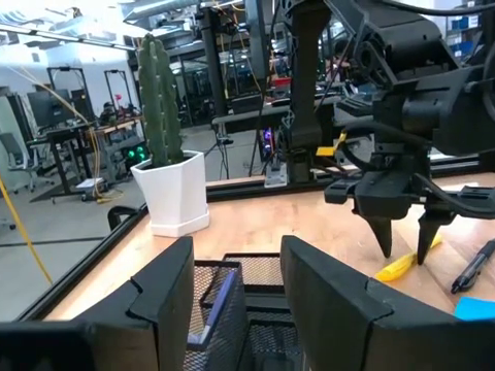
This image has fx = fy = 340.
**Judging by the picture, is the yellow pen at <399, 267> right of the gripper or left of it?
[a] left
[b] right**
b

**right or left: gripper position relative to the black pen at <465, 279> in the photo?
[a] left
[b] right**
a

